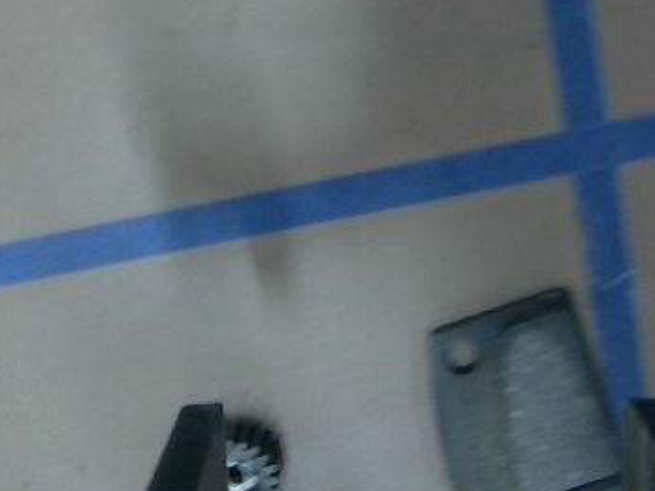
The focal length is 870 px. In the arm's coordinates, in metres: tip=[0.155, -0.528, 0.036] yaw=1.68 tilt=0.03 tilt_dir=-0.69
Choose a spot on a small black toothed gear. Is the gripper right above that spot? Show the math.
Small black toothed gear: at (245, 458)
Going straight down, the gripper lands at: (411, 342)
Offset right in the picture ≈ -0.040 m
Offset up in the picture ≈ -0.027 m
Picture right, in the arm's axes = (cos(yaw), sin(yaw)) = (cos(1.68), sin(1.68)) = (-0.109, 0.994)
Picture up, in the arm's axes = (-sin(yaw), cos(yaw)) = (-0.994, -0.109)
Move = offset right × picture right + offset up × picture up = -0.040 × (-0.109, 0.994) + (-0.027) × (-0.994, -0.109) = (0.031, -0.037) m
New position = tip + move = (0.155, -0.528) + (0.031, -0.037) = (0.186, -0.565) m
Length of the move = √(0.031² + (-0.037)²) = 0.048 m
Lined up (within 0.02 m)? 0.048 ≥ 0.02, so no
